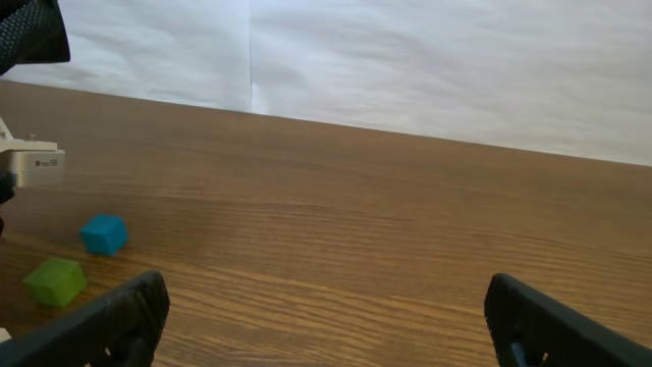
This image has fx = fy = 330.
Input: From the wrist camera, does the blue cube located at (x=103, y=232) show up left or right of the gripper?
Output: Left, no doubt.
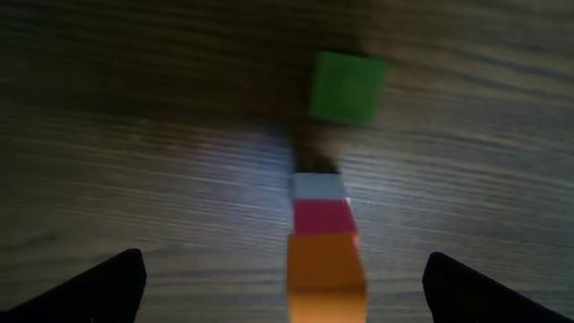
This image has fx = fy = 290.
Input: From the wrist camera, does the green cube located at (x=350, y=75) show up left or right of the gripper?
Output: Right, no doubt.
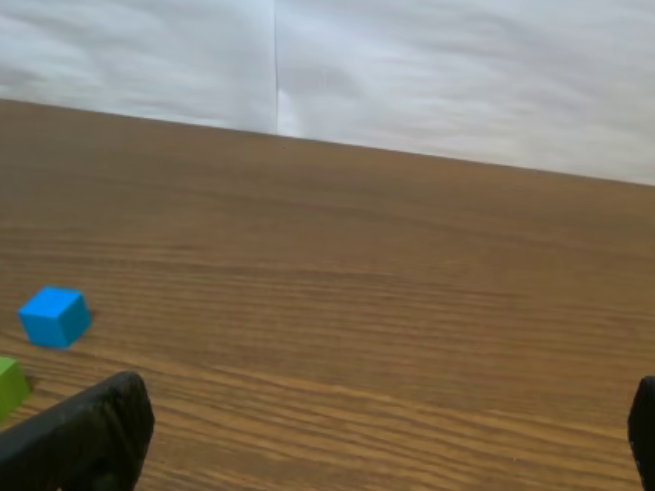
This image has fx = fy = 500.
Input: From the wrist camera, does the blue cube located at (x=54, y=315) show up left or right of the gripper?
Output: Left, no doubt.
